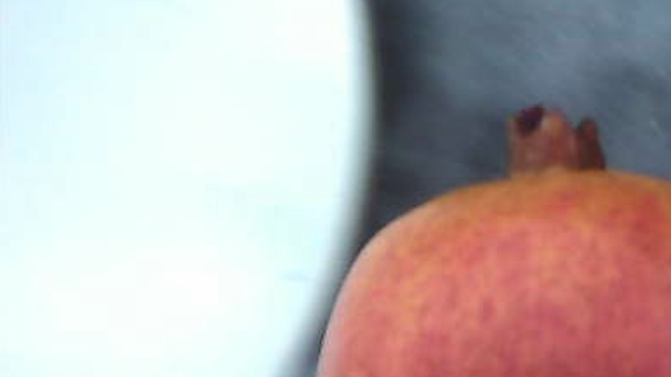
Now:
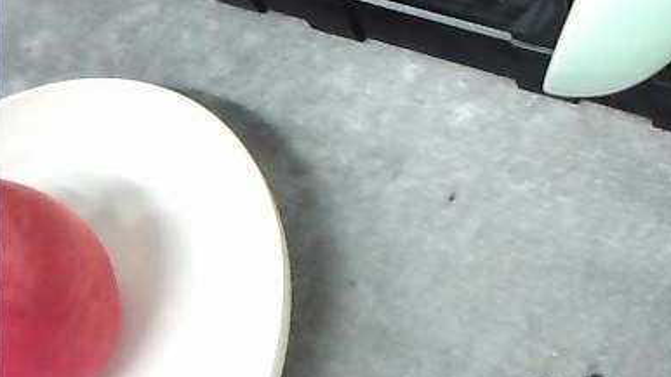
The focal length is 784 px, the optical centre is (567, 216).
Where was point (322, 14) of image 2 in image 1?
out of view
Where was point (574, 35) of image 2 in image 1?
out of view
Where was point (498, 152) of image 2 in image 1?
out of view
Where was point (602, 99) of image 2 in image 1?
out of view
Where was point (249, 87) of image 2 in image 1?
out of view
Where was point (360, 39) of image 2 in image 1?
out of view
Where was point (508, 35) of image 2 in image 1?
out of view
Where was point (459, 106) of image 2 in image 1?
out of view
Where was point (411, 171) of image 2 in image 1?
out of view
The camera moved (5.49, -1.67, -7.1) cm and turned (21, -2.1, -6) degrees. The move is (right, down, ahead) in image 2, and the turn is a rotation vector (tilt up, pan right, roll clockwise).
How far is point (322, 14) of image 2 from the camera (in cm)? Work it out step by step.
Match in image 1: out of view, so can't triangulate
Estimated depth ~ 30.0 cm
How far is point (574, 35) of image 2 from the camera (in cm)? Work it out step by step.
Match in image 1: out of view, so can't triangulate
Estimated depth ~ 15.8 cm
